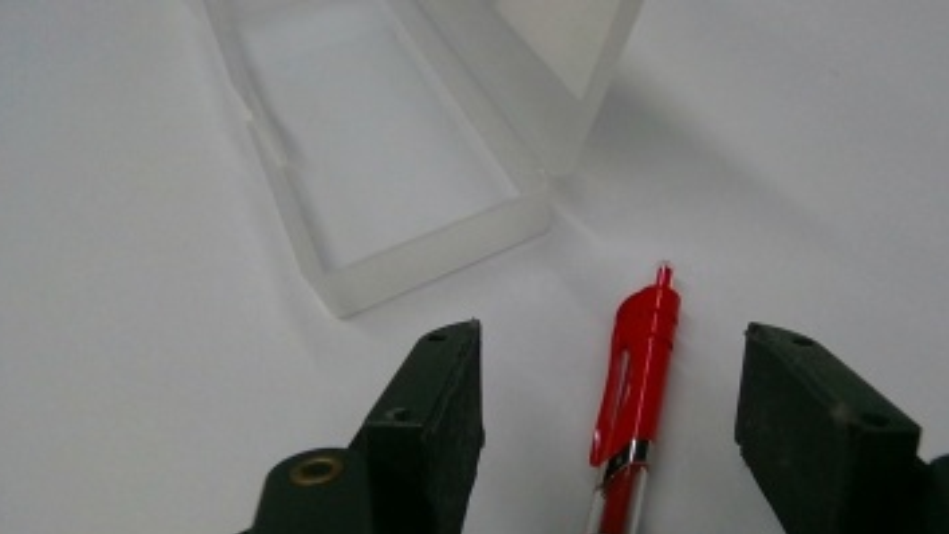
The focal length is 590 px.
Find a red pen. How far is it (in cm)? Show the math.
Position in the image: (639, 344)
Opposite edges: (593, 450), (646, 459)
Size in the image = sqrt((646 - 593)^2 + (459 - 450)^2) = 54 px
Real size ≈ 1.3 cm
Distance from the camera = focal length * real size / size in the image = 590 * 1.3 / 54 = 14.2 cm
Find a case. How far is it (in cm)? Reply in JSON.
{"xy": [422, 100], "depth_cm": 21.6}
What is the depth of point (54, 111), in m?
0.22
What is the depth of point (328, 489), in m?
0.06
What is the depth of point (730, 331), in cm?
16.0
